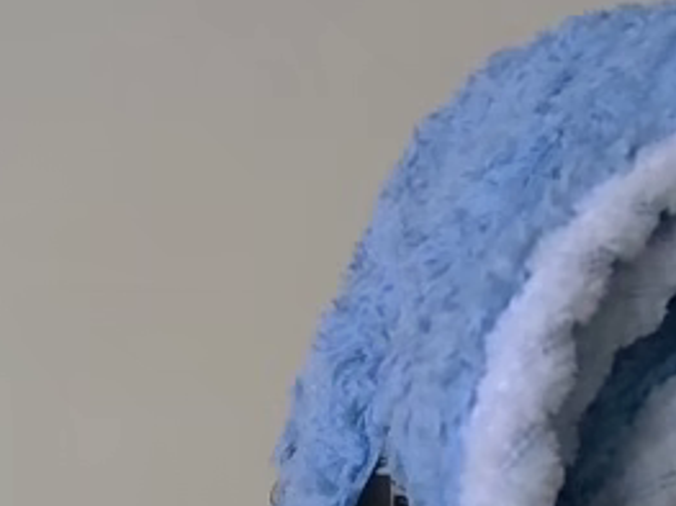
Depth reading at the spot at pixel <633, 376>? No need to be exact. -> It's roughly 9 centimeters from the lens.
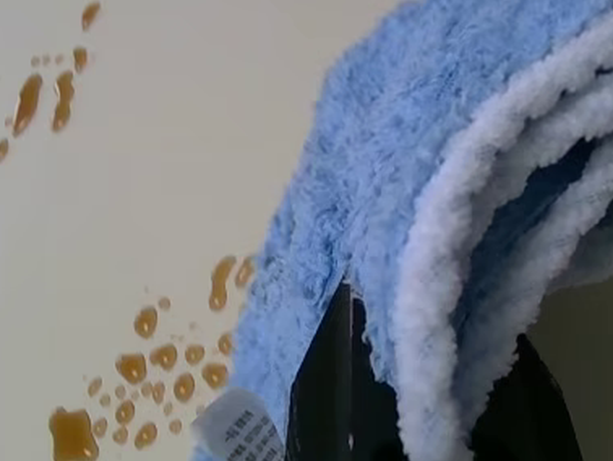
Depth reading at the spot at pixel <425, 374>? No need to be exact. -> It's roughly 7 centimeters from the lens.
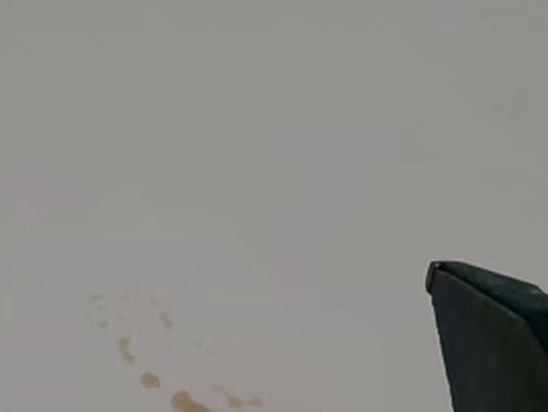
Depth reading at the spot at pixel <3, 334>? No need to be exact. -> It's roughly 21 centimeters from the lens.
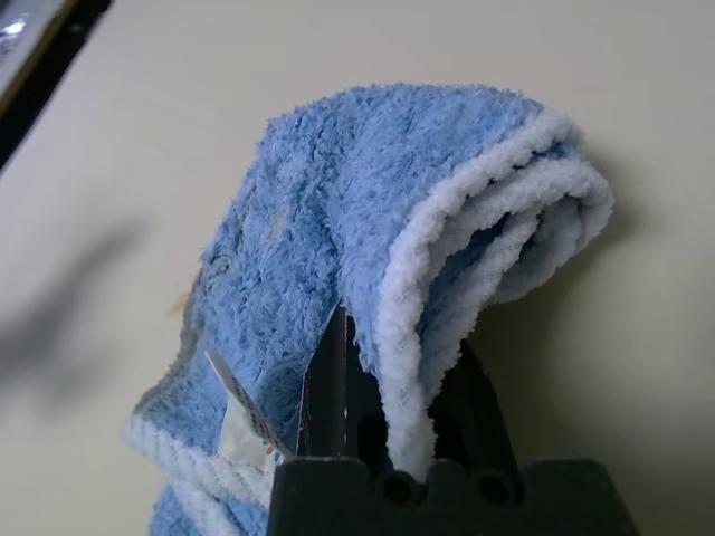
Depth reading at the spot at pixel <177, 412>? No need to be exact. -> It's roughly 12 centimeters from the lens.
